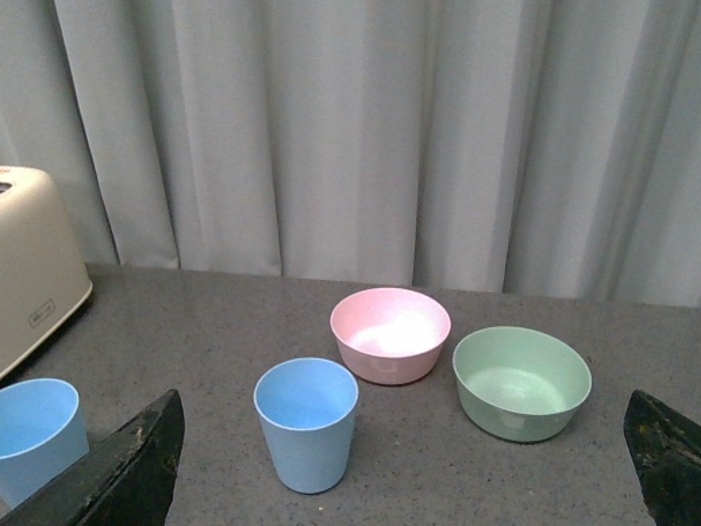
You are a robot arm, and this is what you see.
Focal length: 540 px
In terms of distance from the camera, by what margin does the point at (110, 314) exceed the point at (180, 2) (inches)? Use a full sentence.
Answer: The extra depth of the point at (110, 314) over the point at (180, 2) is 3.8 inches.
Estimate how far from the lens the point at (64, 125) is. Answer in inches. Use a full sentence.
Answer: The point at (64, 125) is at a depth of 24.9 inches.
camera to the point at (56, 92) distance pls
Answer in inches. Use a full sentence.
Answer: In camera coordinates, the point at (56, 92) has a depth of 24.2 inches.
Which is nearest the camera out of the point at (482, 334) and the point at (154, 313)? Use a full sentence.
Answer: Checking the point at (482, 334) against the point at (154, 313), the one with less depth is the point at (482, 334).
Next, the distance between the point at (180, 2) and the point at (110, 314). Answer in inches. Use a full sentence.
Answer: A string stretched from the point at (180, 2) to the point at (110, 314) would measure 13.8 inches.
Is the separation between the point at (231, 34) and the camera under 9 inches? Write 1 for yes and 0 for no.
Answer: 0
